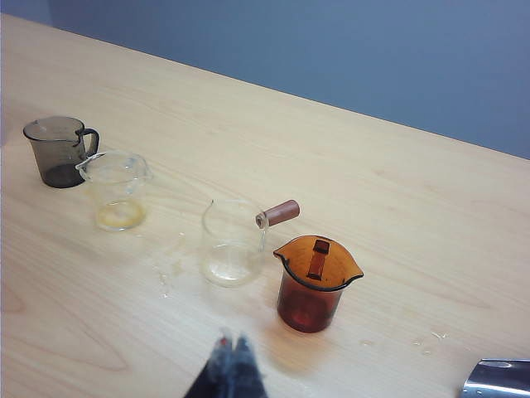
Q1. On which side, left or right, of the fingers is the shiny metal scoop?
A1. Right

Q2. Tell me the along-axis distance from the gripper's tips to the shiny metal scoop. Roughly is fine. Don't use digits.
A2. Four inches

